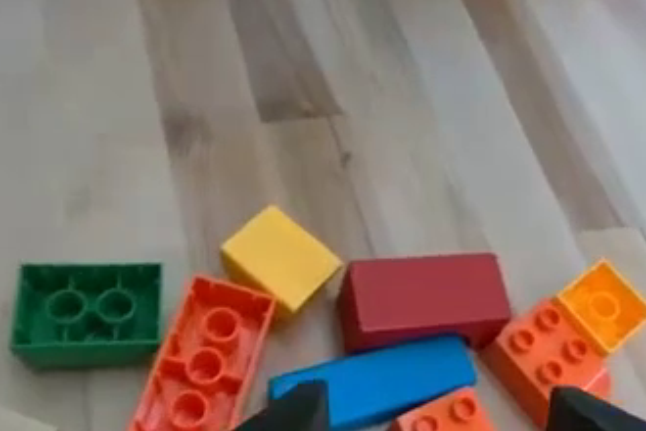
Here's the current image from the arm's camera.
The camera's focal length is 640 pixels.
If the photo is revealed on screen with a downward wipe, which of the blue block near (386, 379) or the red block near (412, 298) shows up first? The red block.
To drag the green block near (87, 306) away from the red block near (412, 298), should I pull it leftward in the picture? Yes.
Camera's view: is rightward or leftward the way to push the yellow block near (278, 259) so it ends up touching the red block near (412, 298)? Rightward.
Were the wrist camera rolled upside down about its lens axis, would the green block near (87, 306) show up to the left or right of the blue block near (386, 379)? Right.
